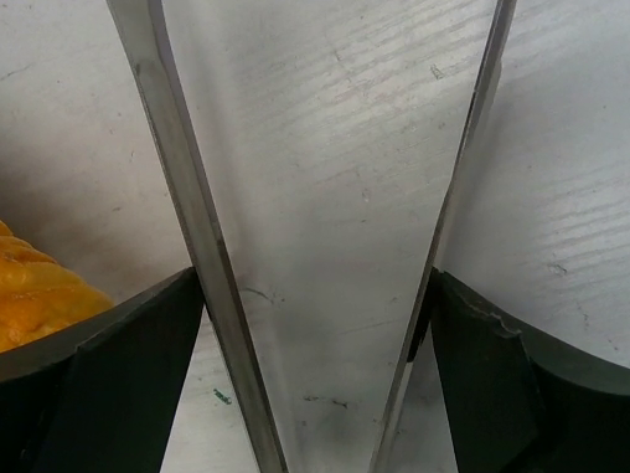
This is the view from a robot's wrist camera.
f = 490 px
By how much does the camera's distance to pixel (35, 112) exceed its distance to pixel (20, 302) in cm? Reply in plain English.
Looks like 5.8 centimeters.

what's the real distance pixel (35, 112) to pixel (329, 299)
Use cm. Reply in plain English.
My estimate is 12.3 centimeters.

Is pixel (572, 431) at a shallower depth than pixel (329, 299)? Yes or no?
yes

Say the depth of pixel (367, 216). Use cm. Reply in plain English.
It's 15.0 centimeters away.

